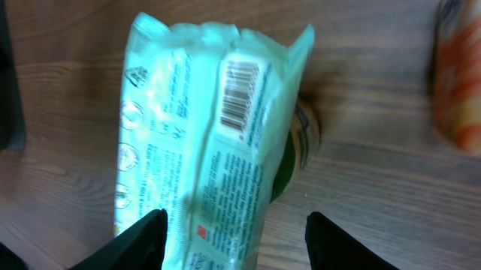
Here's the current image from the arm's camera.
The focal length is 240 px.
remaining stroke from the gripper tips to the packet at <213, 76>: 0.02 metres
Fingers up or down in cam image for the orange pack: up
fingertip-to-packet at <213, 76> lateral offset: left: 0.01 metres
